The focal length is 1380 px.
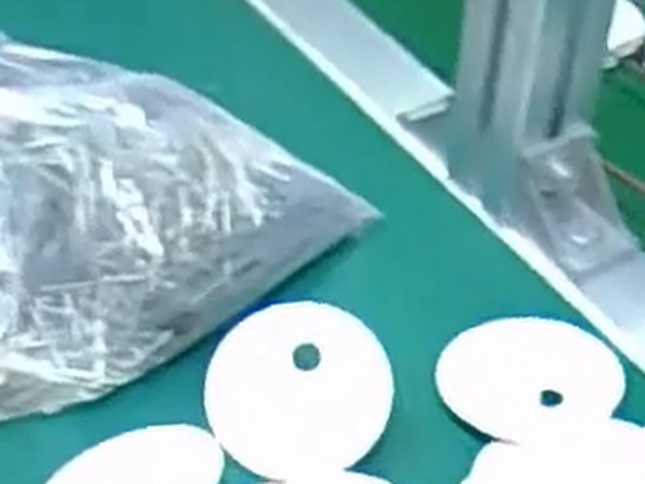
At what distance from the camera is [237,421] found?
48.4 centimetres

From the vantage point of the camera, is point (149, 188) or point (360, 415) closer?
point (360, 415)

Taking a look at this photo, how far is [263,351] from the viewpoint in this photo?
0.490m

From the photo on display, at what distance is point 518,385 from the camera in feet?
1.625

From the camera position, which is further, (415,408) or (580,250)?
(580,250)

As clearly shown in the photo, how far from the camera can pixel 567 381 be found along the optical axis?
0.496 m

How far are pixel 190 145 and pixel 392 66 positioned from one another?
153 mm

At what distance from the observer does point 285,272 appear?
530 mm

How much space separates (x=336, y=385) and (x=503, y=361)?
2.55 inches

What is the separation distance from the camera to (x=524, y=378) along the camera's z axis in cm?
49.7

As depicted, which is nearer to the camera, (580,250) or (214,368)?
(214,368)

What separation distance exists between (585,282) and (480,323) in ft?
0.150

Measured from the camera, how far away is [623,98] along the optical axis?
24.67 inches

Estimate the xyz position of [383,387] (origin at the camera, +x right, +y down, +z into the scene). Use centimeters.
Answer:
(2.1, 5.0, 48.0)

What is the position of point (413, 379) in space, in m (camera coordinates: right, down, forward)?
(0.033, 0.050, 0.504)

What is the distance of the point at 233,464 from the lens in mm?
477

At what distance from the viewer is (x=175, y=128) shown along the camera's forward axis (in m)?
0.550

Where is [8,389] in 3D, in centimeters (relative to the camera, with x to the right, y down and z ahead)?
(-11.2, 5.2, 48.6)

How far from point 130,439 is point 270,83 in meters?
0.276

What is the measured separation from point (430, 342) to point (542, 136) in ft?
0.304

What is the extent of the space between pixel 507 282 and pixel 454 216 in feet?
0.134
